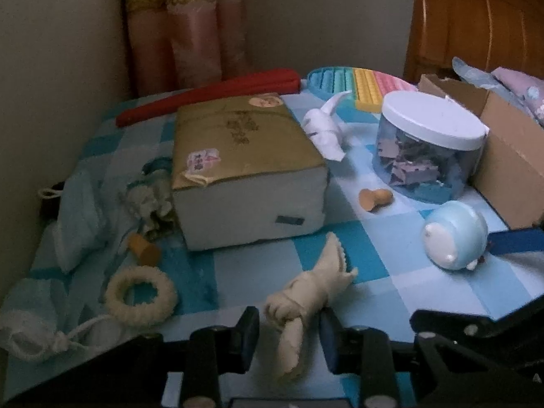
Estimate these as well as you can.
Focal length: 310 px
> In a horizontally flipped copy of this photo, which side would the gold tissue pack be on compared with the toy, right or left?
right
> Scanning the photo from right to left, which object comes up first: the toy or the gold tissue pack?
the toy
> Claim one: the toy is bigger than the gold tissue pack. Claim two: the gold tissue pack is bigger than the toy. Which claim is false, claim one or claim two?
claim one
